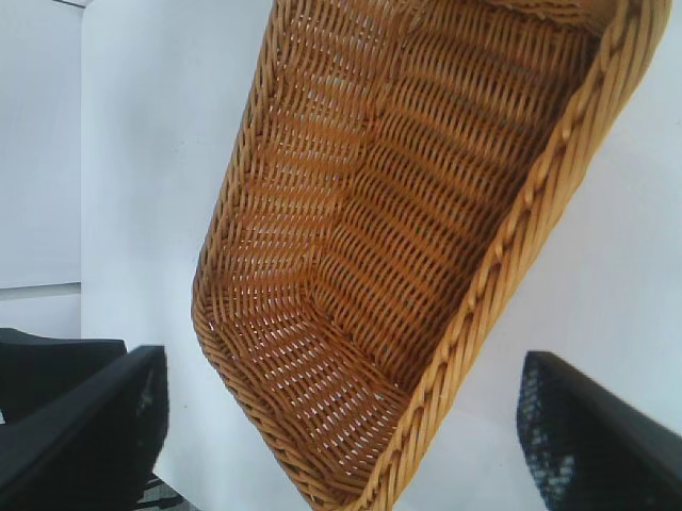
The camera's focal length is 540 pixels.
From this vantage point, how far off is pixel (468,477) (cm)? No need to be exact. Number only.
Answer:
30
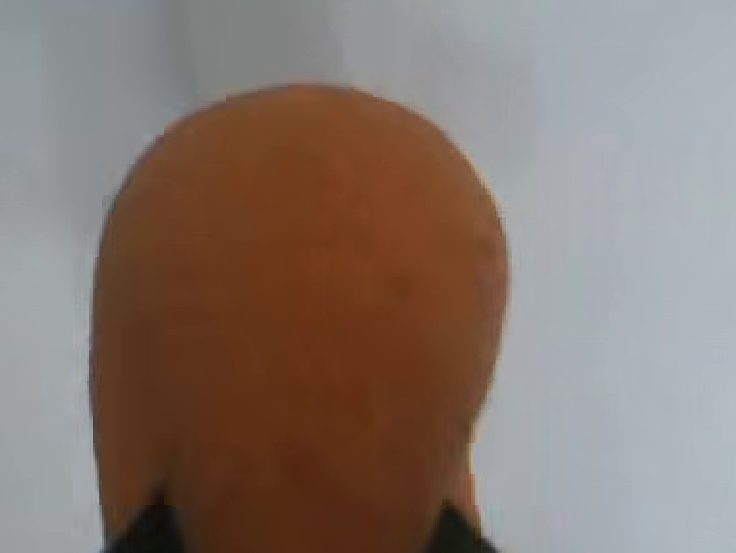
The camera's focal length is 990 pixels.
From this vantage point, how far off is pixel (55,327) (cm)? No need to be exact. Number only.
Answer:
21
